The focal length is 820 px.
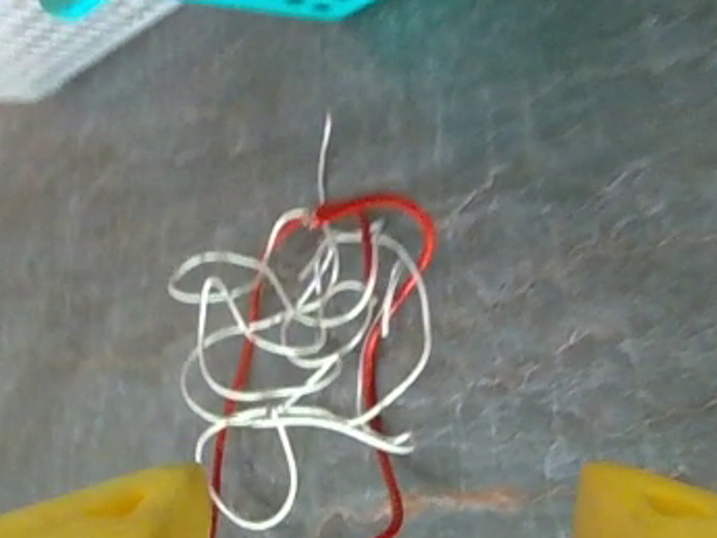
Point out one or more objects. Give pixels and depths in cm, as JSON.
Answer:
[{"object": "table", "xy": [715, 225], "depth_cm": 19.9}]

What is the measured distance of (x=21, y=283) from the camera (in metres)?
0.488

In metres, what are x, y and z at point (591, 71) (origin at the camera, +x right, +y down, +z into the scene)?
(0.069, -0.058, 0.232)

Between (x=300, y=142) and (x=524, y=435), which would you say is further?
(x=300, y=142)

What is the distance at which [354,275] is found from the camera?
0.946 feet

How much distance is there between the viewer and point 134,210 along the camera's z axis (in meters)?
0.409

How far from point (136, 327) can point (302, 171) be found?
124 mm

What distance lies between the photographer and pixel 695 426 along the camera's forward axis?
196 millimetres

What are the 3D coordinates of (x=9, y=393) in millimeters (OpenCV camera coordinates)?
(-196, 69, 471)

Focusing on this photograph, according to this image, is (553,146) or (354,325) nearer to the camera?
(553,146)

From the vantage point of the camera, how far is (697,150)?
0.206 meters

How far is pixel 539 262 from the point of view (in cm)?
23.4

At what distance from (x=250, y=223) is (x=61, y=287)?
0.542ft

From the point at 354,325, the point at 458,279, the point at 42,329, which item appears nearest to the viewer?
the point at 458,279

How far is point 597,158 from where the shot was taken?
8.90 inches

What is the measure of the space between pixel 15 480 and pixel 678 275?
370mm

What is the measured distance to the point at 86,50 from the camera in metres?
0.441

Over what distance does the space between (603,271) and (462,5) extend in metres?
0.111
